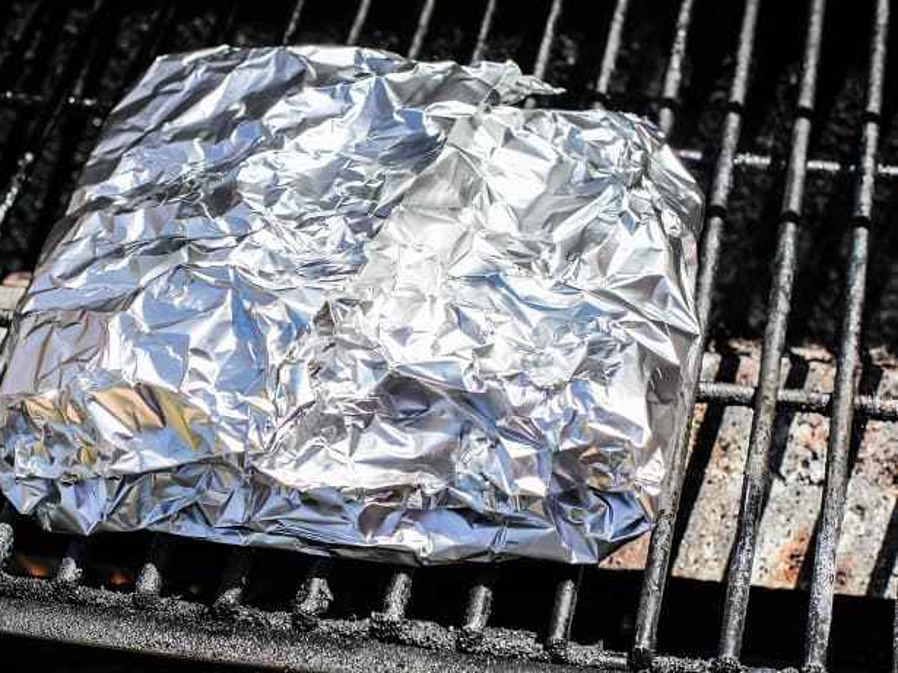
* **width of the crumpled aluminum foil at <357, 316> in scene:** 8.5 inches
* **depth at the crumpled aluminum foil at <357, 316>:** 18.4 inches
